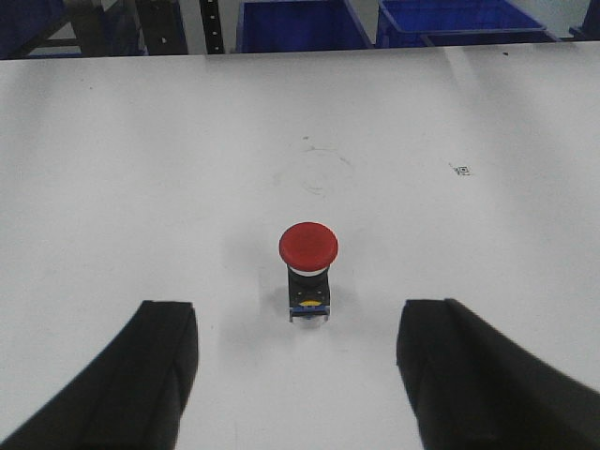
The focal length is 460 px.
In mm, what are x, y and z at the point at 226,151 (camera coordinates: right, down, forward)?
(-72, -57, 457)

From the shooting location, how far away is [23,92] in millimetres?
515

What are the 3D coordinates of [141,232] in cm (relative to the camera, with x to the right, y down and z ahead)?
(-13.3, 1.9, 39.2)

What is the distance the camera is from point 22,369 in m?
0.317

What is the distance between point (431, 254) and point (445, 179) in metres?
0.089

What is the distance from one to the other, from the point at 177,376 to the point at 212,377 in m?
0.241

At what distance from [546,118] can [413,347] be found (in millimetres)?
489

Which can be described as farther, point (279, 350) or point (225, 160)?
point (225, 160)

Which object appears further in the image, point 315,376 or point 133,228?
point 133,228

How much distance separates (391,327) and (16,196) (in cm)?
34.1

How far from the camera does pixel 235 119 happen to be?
0.489 meters

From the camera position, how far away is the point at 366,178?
17.15 inches

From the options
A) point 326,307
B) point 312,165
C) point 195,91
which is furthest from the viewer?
point 195,91

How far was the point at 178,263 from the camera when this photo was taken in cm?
37.4

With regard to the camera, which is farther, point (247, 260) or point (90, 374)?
point (247, 260)

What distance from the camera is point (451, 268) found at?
0.377 metres

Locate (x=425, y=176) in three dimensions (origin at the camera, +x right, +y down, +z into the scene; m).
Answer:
(0.119, -0.031, 0.439)

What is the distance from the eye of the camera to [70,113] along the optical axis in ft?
1.611

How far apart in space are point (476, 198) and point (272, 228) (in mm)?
189

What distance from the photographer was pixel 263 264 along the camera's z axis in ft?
1.234

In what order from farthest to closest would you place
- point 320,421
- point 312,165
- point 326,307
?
point 312,165 > point 326,307 > point 320,421

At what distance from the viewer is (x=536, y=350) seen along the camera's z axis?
33.3cm

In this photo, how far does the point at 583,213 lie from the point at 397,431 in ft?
0.869
